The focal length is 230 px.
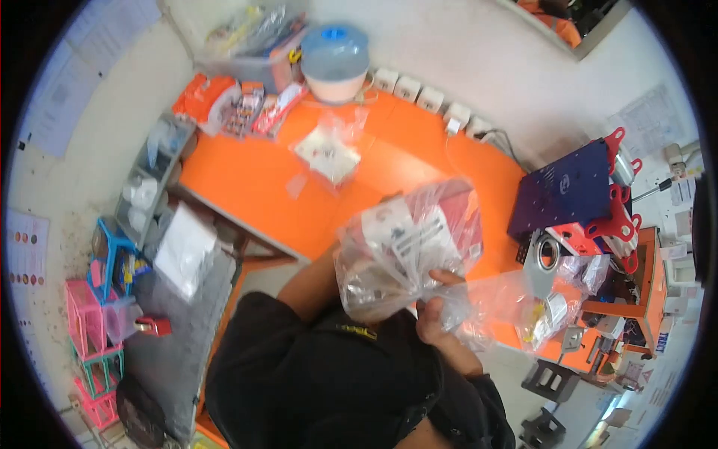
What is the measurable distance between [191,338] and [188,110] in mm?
838

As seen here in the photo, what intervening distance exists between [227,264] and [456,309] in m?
0.67

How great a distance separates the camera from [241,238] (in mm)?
1333

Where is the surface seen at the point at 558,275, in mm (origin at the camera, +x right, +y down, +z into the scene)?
(806, 180, 652)

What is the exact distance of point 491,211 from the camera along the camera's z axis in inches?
28.11

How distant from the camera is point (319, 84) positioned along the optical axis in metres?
0.63

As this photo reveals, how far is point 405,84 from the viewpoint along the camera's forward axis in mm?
684

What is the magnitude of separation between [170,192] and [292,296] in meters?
0.68

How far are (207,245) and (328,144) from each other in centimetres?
49.7

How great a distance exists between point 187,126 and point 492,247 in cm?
118.2

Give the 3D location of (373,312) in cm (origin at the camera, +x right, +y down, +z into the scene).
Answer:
(1.9, 10.4, 28.1)

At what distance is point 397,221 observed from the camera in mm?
288

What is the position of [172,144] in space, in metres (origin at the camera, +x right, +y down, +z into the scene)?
(-0.688, -0.317, 0.590)

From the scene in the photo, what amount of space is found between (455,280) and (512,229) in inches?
25.31

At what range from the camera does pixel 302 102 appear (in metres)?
0.70

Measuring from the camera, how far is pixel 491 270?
706 mm

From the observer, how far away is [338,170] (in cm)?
63.5

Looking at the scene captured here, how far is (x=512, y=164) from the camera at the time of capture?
695mm
